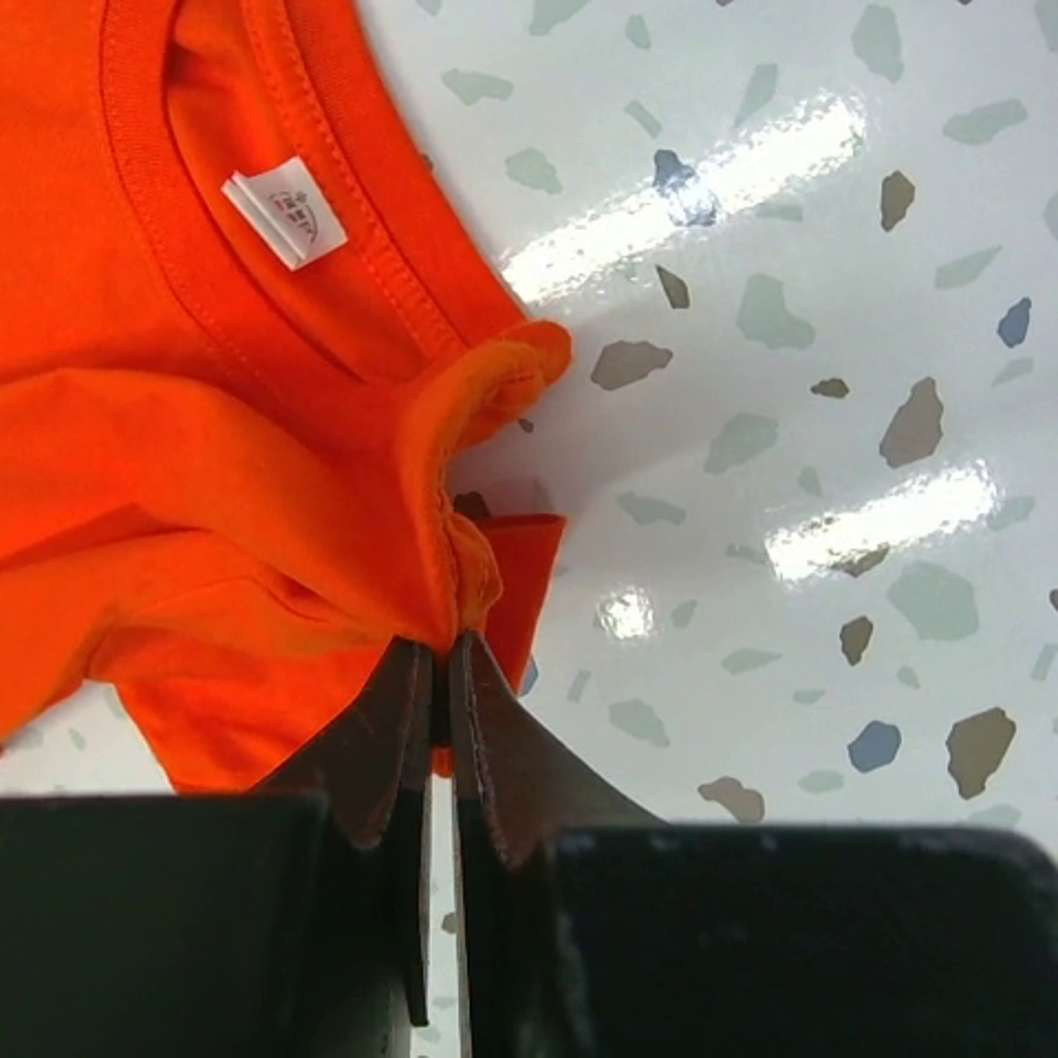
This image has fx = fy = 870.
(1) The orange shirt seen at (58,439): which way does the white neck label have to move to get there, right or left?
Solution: left
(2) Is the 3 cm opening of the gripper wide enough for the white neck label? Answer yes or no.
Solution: yes
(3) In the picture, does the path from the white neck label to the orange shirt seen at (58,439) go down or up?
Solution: down
